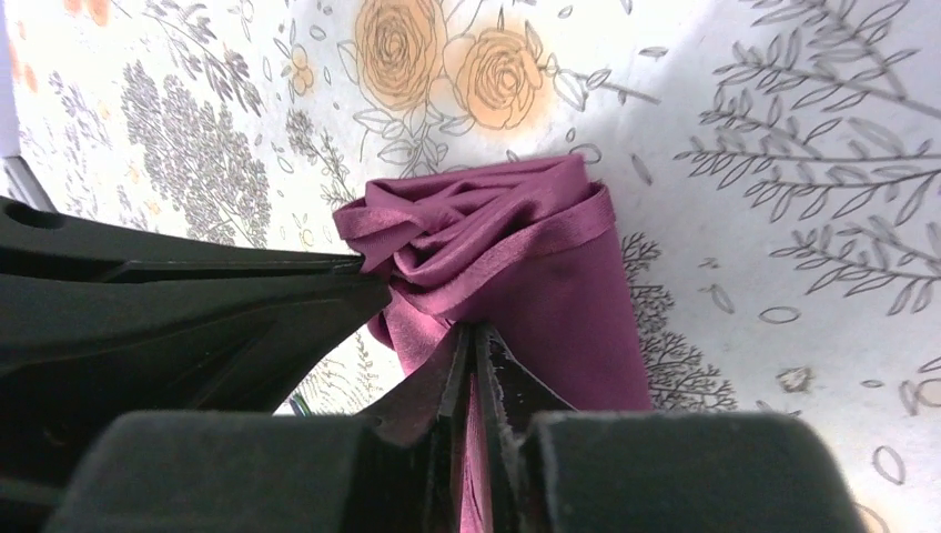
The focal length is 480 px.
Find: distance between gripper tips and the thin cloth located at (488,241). 40mm
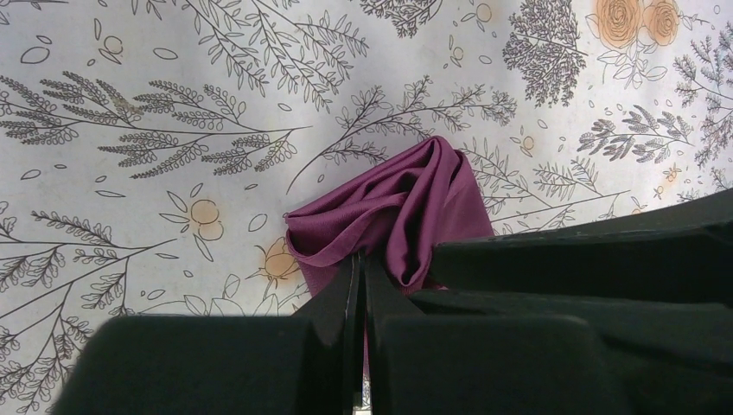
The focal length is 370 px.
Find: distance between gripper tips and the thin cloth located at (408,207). 27mm
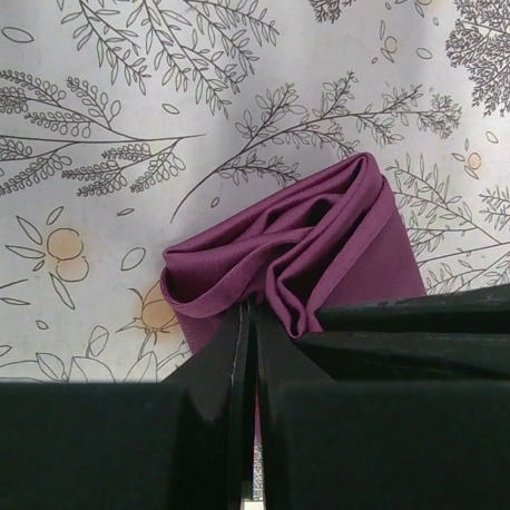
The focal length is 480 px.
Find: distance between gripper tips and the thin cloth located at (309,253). 24mm
